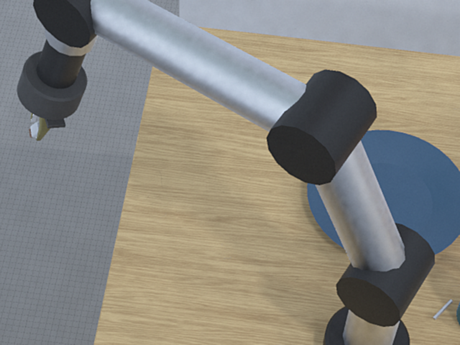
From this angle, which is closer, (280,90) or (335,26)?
(280,90)

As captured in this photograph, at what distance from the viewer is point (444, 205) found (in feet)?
5.257

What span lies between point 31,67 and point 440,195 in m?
0.587

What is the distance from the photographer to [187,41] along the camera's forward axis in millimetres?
1246

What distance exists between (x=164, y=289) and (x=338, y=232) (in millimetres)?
339

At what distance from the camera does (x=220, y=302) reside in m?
1.511

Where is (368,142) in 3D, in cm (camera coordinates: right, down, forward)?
(19.7, -4.2, 165.5)

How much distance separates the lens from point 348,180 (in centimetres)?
120.0

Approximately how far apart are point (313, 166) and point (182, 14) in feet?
3.392

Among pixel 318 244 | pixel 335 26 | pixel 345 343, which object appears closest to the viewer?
pixel 345 343

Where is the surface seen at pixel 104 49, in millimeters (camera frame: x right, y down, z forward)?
(-295, -290, 2734)

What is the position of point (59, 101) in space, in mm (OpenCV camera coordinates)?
(-211, -88, 1440)

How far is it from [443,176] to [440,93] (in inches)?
6.40

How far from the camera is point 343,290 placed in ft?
4.303

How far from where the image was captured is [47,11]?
4.365 ft

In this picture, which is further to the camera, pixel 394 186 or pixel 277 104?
pixel 394 186

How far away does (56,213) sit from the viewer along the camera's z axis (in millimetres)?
2458

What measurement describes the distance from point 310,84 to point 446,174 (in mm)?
496

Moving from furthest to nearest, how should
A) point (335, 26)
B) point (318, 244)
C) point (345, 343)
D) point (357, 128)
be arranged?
point (335, 26)
point (318, 244)
point (345, 343)
point (357, 128)

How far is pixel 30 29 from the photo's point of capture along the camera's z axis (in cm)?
276.3

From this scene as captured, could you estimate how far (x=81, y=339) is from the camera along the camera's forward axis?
228.7cm

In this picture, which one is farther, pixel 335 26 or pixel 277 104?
pixel 335 26

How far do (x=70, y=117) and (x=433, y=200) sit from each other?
1197mm
